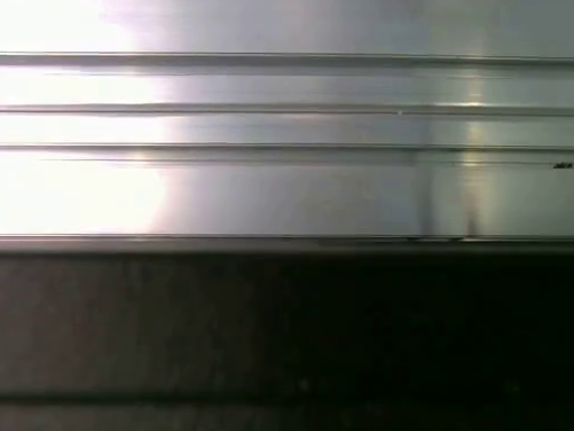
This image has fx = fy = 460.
Estimate depth: the surface at (37, 70).
A. 90 millimeters B. 211 millimeters C. 138 millimeters D. 59 millimeters
B

If I'm looking through this camera, how far away is the surface at (246, 15)?
A. 205 millimeters B. 1479 millimeters C. 766 millimeters D. 396 millimeters
A

Please tell me the depth of the surface at (69, 202) as seen from the camera.
A. 213 millimeters B. 323 millimeters C. 140 millimeters
A

how far away is the surface at (130, 192) from the camera in this shot
A. 212 millimeters B. 136 millimeters
A

